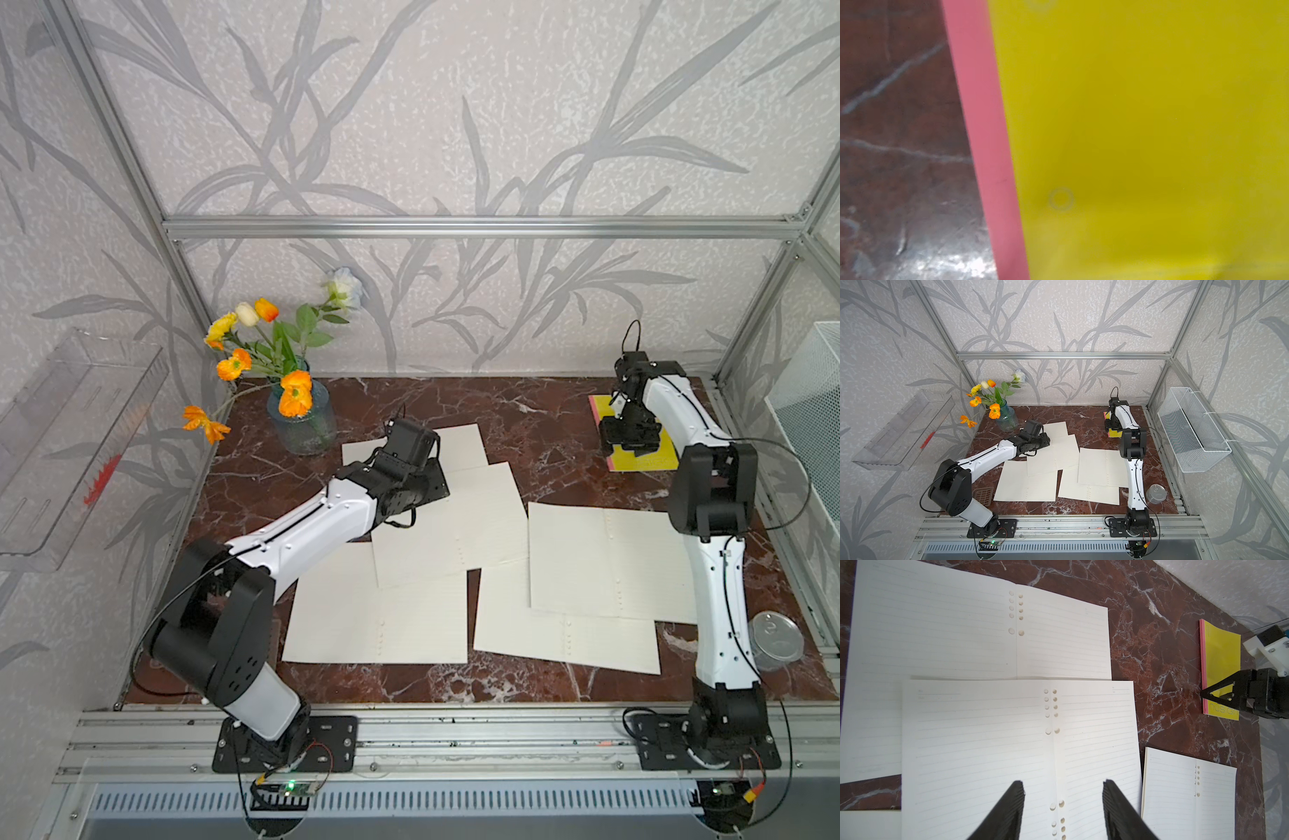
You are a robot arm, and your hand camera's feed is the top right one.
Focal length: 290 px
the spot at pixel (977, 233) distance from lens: 0.092 m
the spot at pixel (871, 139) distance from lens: 0.085 m
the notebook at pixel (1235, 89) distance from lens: 0.063 m
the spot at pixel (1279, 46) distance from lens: 0.059 m
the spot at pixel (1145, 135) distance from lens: 0.069 m
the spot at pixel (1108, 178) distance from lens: 0.074 m
